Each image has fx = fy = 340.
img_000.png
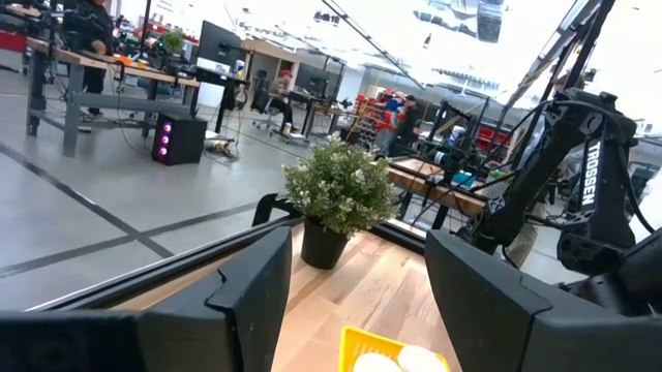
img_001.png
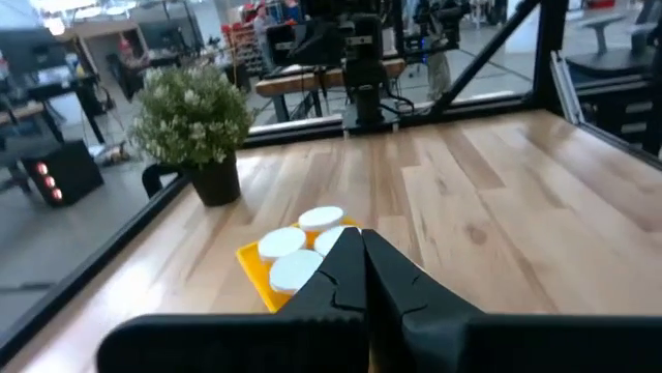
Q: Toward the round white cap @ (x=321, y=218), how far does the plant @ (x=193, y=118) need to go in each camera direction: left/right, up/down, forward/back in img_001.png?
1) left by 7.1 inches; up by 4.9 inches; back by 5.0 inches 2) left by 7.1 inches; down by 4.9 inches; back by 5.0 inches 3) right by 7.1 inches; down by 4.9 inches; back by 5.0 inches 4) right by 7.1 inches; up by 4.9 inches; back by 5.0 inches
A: 3) right by 7.1 inches; down by 4.9 inches; back by 5.0 inches
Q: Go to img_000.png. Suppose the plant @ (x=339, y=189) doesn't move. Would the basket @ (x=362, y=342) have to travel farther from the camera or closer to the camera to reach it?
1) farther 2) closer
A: 1) farther
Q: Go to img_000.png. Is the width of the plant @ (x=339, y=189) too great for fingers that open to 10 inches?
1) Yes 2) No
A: 2) No
